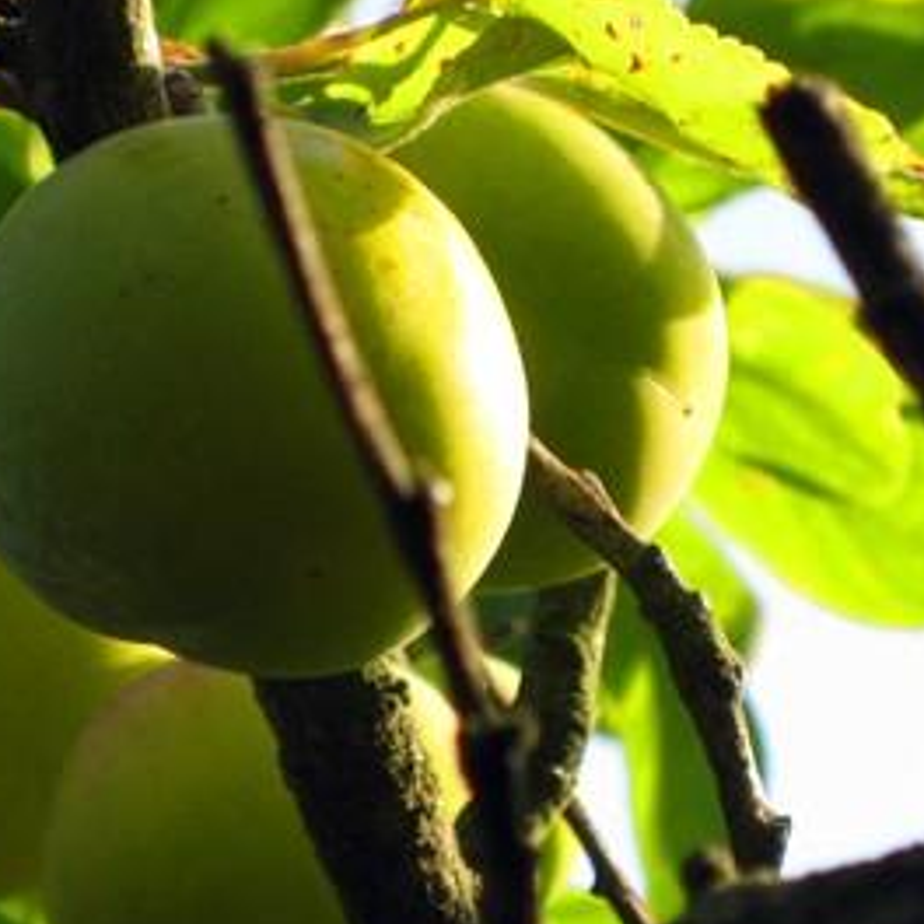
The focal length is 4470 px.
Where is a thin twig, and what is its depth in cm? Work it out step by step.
Location: (684, 656)
Edges: (533, 439), (782, 859)
Size in the image = √((782 - 533)² + (859 - 439)²) = 488 px
Actual size ≈ 3.5 cm
Distance = focal length · actual size / size in the image = 4470 · 3.5 / 488 = 32.1 cm
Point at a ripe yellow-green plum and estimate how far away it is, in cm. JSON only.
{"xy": [222, 397], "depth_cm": 29.7}
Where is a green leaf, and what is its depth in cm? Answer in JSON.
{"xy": [586, 50], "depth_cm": 32.1}
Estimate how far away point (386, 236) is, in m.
0.304
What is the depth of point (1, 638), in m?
0.418
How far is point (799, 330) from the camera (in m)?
0.417
